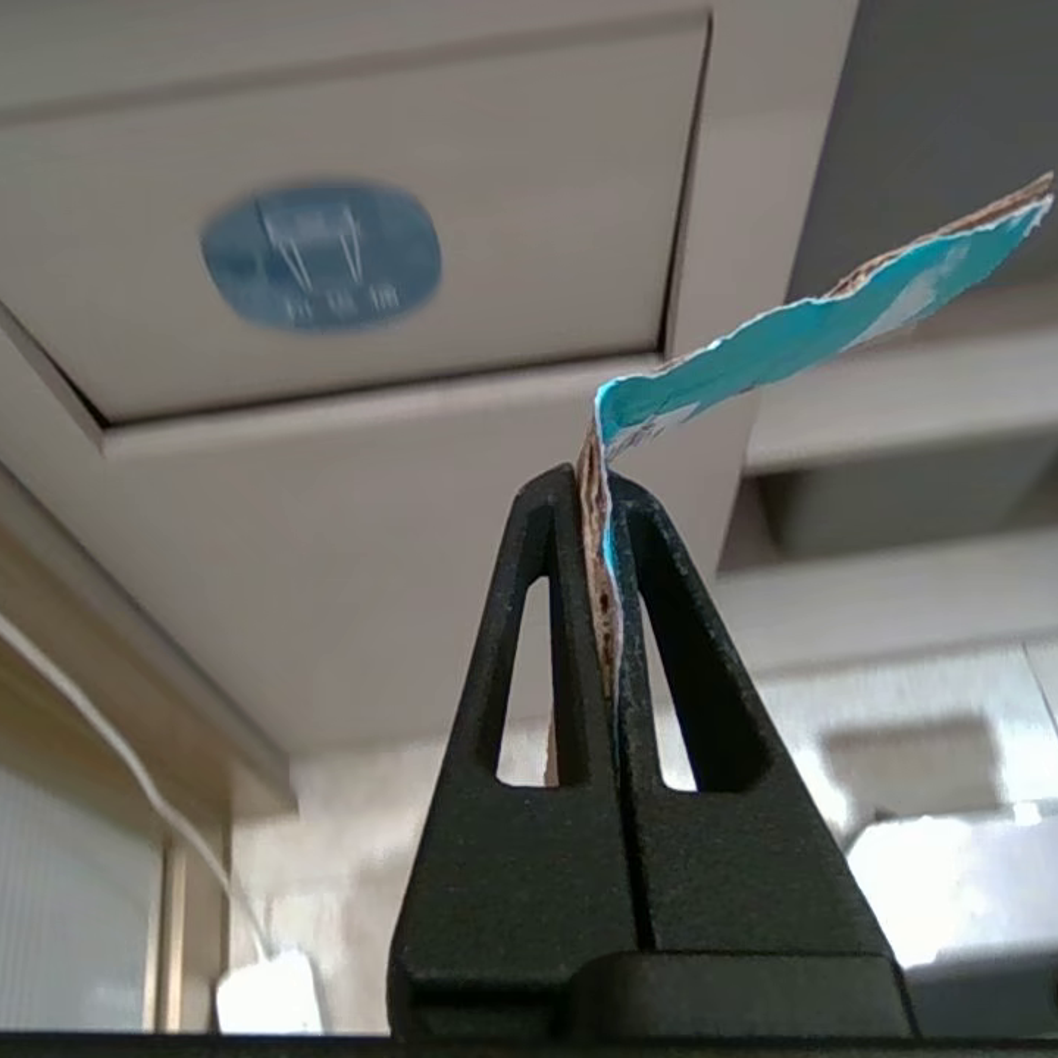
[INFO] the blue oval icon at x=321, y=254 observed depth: 408mm.
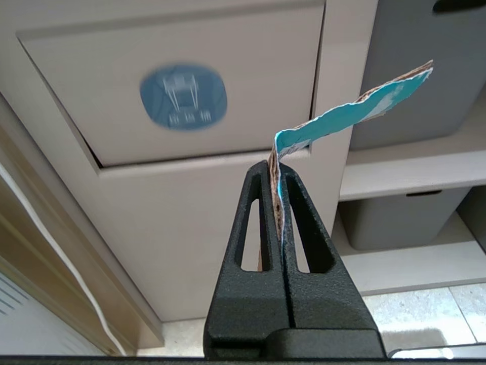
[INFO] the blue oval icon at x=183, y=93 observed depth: 382mm.
